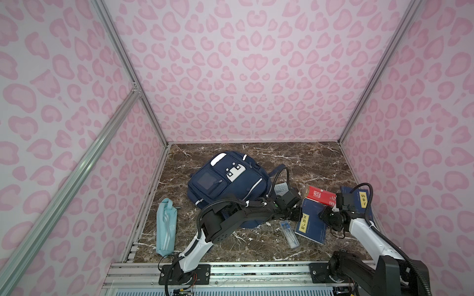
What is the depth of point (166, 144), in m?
1.258
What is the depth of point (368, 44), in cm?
82.8
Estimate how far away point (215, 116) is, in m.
1.116
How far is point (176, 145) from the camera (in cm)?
122.4
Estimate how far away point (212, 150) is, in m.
1.187
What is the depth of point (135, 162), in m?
0.970
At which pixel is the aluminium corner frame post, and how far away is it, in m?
(138, 88), 0.932 m
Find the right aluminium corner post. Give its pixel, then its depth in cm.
(375, 77), 90.5 cm
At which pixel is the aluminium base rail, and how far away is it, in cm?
(142, 279), 73.8 cm
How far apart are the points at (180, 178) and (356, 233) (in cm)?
87.4
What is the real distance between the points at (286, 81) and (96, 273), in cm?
117.7
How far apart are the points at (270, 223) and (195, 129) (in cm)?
73.1
